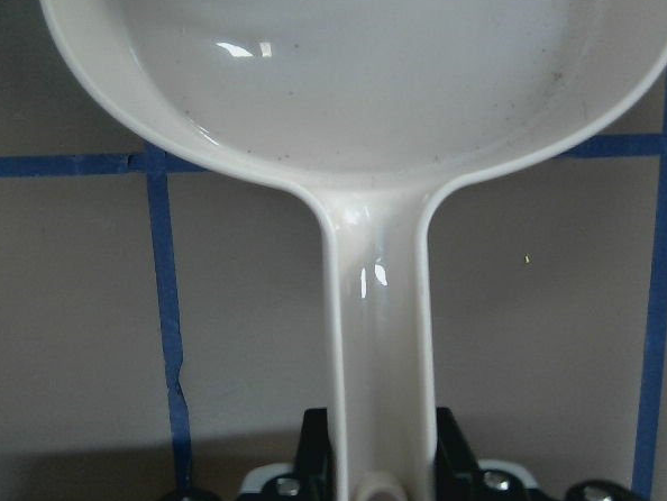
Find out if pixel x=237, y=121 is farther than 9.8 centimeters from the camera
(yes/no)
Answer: yes
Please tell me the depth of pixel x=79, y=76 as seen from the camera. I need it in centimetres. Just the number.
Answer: 15.3
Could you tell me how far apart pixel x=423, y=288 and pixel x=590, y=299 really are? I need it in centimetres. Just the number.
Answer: 14.9
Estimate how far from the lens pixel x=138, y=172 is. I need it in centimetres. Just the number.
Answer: 25.2
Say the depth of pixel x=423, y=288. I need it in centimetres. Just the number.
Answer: 13.8
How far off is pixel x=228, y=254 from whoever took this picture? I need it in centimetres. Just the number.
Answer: 25.6
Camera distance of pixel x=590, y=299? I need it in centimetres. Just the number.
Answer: 24.9
